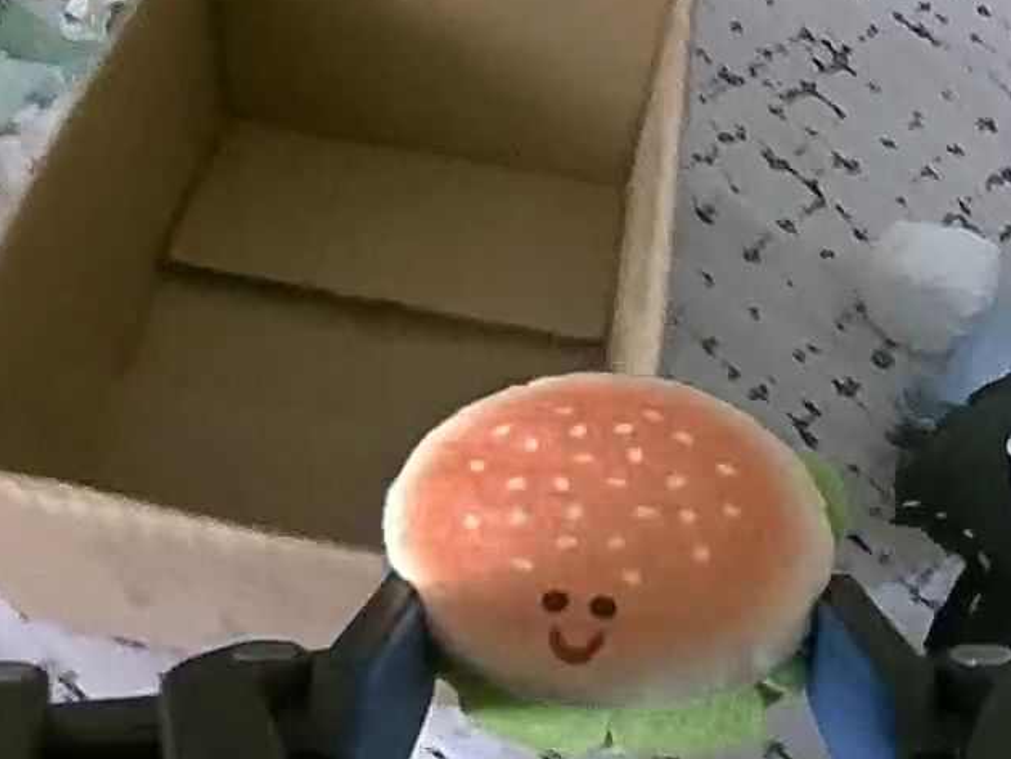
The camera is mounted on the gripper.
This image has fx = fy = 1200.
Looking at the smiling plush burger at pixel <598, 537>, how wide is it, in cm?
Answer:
around 4.7 cm
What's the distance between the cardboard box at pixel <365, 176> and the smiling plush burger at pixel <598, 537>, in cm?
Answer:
around 30.0 cm
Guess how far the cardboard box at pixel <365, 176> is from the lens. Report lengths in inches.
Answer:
around 15.6 in
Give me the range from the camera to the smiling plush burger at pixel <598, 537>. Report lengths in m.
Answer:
around 0.116 m
